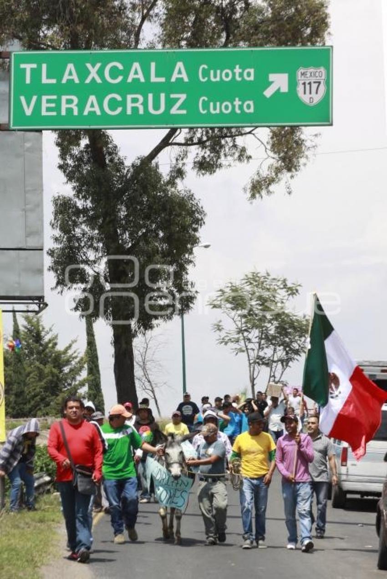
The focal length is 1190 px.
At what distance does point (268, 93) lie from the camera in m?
14.4

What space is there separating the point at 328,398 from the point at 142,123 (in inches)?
166

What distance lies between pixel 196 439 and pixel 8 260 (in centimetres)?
857

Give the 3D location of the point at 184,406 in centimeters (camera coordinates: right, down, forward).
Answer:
(-23, 288, 2919)

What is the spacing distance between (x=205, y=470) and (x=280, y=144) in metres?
16.2

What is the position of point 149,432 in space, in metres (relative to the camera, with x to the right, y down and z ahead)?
(-0.66, 2.12, 17.56)

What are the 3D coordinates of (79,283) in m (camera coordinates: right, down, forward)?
(-2.95, -0.16, 30.77)

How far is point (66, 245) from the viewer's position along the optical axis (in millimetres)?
30844

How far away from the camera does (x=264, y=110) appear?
566 inches

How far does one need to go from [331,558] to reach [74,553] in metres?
3.17

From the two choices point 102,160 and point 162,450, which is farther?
point 102,160

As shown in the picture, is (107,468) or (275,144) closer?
(107,468)

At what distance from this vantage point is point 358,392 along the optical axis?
15.1 metres

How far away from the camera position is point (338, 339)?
1551cm

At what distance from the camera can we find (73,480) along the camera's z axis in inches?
540

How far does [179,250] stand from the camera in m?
30.9

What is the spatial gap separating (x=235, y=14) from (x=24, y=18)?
544 cm

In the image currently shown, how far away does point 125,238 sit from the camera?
1188 inches

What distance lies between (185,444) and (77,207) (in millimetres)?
15137

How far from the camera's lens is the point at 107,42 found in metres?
28.3

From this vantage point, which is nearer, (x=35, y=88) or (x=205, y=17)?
(x=35, y=88)
